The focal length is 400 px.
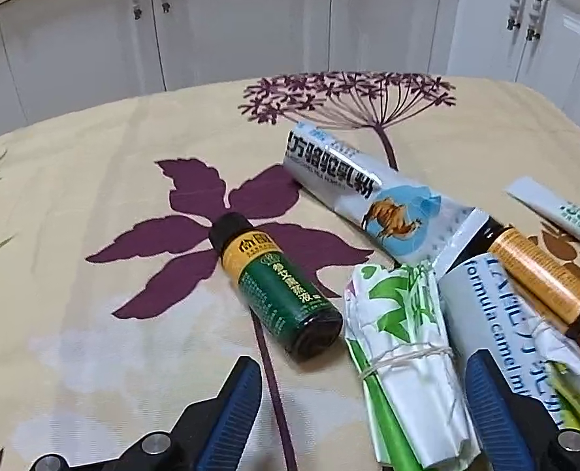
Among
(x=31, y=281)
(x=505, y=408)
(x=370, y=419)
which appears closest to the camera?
(x=505, y=408)

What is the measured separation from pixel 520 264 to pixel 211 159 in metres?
0.18

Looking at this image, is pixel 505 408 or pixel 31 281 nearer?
pixel 505 408

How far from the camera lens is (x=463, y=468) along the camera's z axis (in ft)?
0.32

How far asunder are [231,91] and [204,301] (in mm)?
202

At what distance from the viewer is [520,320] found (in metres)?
0.11

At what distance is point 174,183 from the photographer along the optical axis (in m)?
0.22

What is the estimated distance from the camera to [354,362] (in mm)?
126

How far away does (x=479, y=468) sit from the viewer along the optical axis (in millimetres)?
104

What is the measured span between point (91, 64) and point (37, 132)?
2.434ft

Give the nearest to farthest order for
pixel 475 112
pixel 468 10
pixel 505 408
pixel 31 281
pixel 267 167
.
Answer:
pixel 505 408
pixel 31 281
pixel 267 167
pixel 475 112
pixel 468 10

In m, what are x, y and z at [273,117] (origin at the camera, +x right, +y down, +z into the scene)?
(-0.013, -0.081, 0.267)

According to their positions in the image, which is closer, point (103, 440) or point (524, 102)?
point (103, 440)

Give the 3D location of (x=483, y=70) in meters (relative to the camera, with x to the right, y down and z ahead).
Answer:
(0.463, -0.426, 0.857)

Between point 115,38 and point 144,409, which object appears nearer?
point 144,409

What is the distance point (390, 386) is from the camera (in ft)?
0.36

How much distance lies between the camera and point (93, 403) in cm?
13.2

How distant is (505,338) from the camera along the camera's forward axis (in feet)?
0.34

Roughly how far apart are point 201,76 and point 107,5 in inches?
12.92

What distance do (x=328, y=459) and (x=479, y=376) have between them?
0.06 meters

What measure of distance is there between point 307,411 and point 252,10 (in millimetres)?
971

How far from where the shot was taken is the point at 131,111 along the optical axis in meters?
0.30

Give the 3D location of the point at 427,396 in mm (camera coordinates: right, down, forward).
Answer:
(39, 46, 104)
